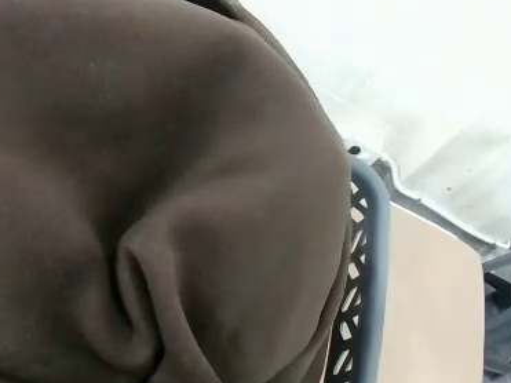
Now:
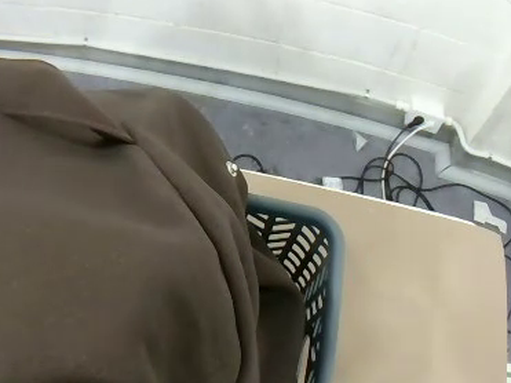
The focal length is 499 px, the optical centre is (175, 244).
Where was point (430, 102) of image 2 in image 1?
[370, 135]
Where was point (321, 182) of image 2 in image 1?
hidden
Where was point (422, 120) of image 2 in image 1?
[358, 150]
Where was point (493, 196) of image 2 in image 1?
hidden
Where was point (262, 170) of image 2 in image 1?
hidden
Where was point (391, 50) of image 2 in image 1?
[345, 75]
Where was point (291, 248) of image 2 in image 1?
hidden
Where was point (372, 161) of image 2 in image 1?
hidden
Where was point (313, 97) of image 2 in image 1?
hidden
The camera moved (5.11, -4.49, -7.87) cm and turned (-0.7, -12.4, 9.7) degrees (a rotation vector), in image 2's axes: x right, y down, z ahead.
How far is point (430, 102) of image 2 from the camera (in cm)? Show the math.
Same point in image 1: (370, 135)
Lens distortion: too large to triangulate
Depth by eye ≈ 144.5 cm
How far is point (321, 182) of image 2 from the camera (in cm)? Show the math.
Same point in image 1: hidden, so can't triangulate
Depth by eye ≈ 152.3 cm
